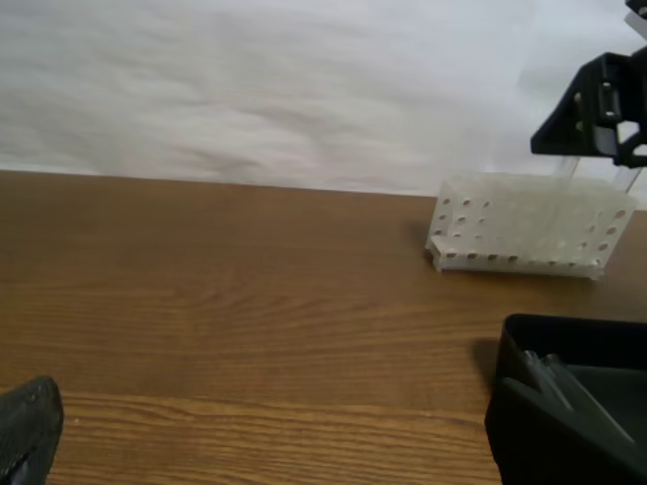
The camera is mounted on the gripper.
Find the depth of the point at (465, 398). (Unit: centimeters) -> 33.1 cm.
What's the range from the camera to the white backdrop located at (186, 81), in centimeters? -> 54.7 cm.
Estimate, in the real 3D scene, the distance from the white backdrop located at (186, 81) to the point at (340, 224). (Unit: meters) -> 0.271 m.
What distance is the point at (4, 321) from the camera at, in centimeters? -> 33.4 cm.
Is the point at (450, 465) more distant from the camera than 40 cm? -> No.
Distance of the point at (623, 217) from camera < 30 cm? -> No.
